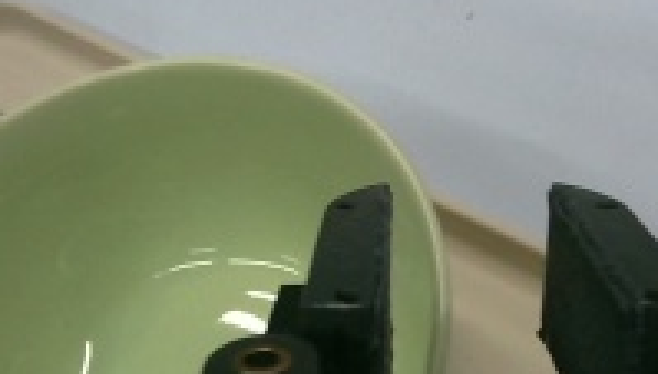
farther from camera: the surface at (636, 137) or the surface at (193, 77)? the surface at (636, 137)
Find the distance between the surface at (289, 64) and the camera. Report lengths in cm. No need to be exact. Spell it out. twenty-four centimetres
How far is the surface at (471, 163) from me, looking through this camera (cm)? No need to be exact. Spell it out. twenty centimetres
What's the range from the camera to the surface at (629, 173) (cm)? No need to be exact. Spell it out. nineteen centimetres
Guess how far the surface at (573, 180) is from the lens. Report lengths in cm. No need to be exact. Spell it out. nineteen centimetres
depth from camera for the surface at (233, 173)
Report lengths in cm. No need to be exact. Spell it out. seventeen centimetres
